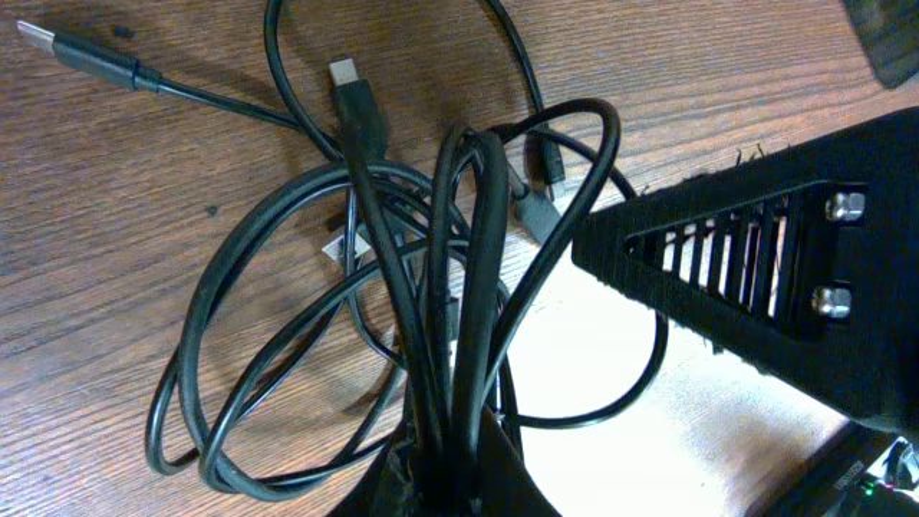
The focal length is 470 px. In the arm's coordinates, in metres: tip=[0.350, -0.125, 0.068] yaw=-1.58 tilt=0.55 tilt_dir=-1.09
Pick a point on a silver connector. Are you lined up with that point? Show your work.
Silver connector: at (39, 38)
Spot straight below the gripper: (351, 314)
Gap right in the picture: about -0.073 m
Gap up in the picture: about 0.080 m
Picture right, in the arm's axes = (cos(yaw), sin(yaw)) = (cos(-1.58), sin(-1.58)) = (-0.009, -1.000)
Picture up, in the arm's axes = (-sin(yaw), cos(yaw)) = (1.000, -0.009)
Move = gap right * picture right + gap up * picture up = -0.073 * (-0.009, -1.000) + 0.080 * (1.000, -0.009) = (0.081, 0.072) m
Goal = tip + move = (0.350, -0.125) + (0.081, 0.072) = (0.431, -0.053) m
Length of the move = sqrt(0.081^2 + 0.072^2) = 0.108 m
Lined up (within 0.02 m)? 0.108 >= 0.02, so no
